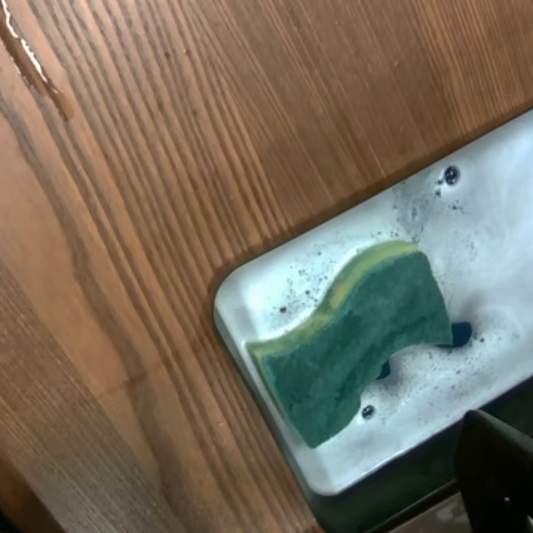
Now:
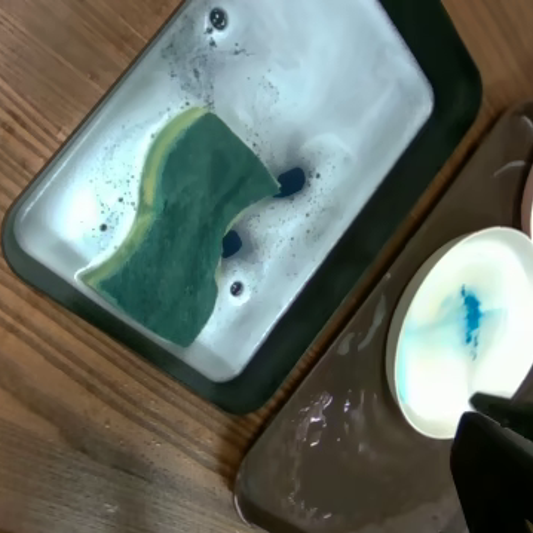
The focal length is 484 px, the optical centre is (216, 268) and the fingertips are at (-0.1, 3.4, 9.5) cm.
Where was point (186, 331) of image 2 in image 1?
[318, 433]
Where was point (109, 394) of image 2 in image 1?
[214, 456]
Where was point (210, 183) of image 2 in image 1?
[395, 311]
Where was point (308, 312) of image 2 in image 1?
[427, 464]
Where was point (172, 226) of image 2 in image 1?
[348, 335]
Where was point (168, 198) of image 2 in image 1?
[354, 309]
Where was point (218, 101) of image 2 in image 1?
[423, 242]
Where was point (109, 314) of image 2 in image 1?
[255, 386]
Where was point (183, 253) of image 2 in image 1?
[349, 362]
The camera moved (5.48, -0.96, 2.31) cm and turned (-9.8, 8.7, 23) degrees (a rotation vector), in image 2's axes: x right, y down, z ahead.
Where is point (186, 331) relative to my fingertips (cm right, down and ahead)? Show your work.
In image 1: (318, 433)
Lens distortion: small
Corrected for the turn = (318, 433) rotated by (9.8, -8.7, -23) degrees = (279, 309)
Disparity in x = 279 − 186 = 93 px
Pixels from centre = 279 − 216 = 63 px
Depth = (focal length × move right − pixels from centre × move ahead) / disparity = (484 × 5.48 − 63 × 2.31) / 93 = (2652.32 − 145.53) / 93 = 2506.79 / 93 = 27.0 cm
Right of the camera = (x − centre x) × depth / focal length = (186 − 216) × 27.0 / 484 = -1.7 cm
Down from the camera = (y − centre y) × depth / focal length = (331 − 268) × 27.0 / 484 = 3.5 cm
From the fingertips = (right, down, depth) − fingertips = (-1.7, 3.5, 27.0) − (-0.1, 3.4, 9.5) = (-1.6, 0.1, 17.5) cm
Between the fingers? no
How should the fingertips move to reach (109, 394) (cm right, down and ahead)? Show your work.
In image 1: (214, 456)
Lens distortion: small
Corrected for the turn = (214, 456) rotated by (9.8, -8.7, -23) degrees = (198, 369)
Disparity in x = 198 − 109 = 89 px
Pixels from centre = 198 − 216 = -18 px
Depth = (focal length × move right − pixels from centre × move ahead) / disparity = (484 × 5.48 − (-18) × 2.31) / 89 = (2652.32 − (-41.58)) / 89 = 2693.9 / 89 = 30.3 cm
Right of the camera = (x − centre x) × depth / focal length = (109 − 216) × 30.3 / 484 = -6.7 cm
Down from the camera = (y − centre y) × depth / focal length = (394 − 268) × 30.3 / 484 = 7.9 cm
From the fingertips = (right, down, depth) − fingertips = (-6.7, 7.9, 30.3) − (-0.1, 3.4, 9.5) = (-6.6, 4.5, 20.8) cm
Between the fingers? no
